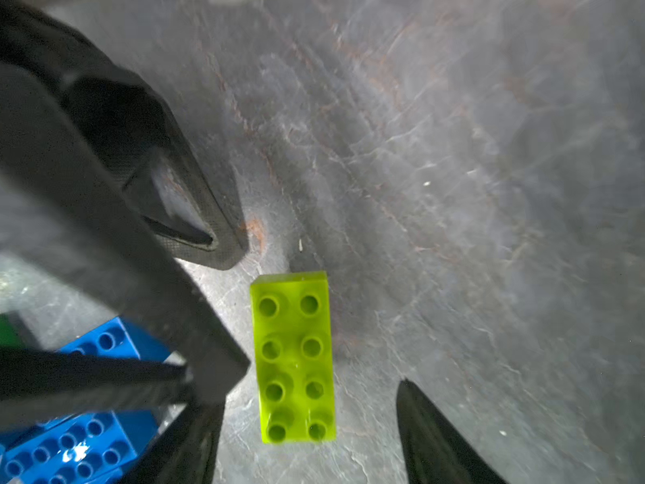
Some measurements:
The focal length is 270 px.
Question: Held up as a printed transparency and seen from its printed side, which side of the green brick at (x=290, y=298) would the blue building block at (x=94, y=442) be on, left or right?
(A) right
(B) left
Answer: B

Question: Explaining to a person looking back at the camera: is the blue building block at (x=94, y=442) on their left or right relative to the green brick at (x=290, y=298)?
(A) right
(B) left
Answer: A

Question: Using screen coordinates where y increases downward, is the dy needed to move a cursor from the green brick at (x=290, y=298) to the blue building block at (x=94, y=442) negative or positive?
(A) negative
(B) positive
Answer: B

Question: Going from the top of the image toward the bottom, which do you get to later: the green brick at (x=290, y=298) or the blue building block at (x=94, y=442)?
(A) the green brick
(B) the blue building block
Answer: B

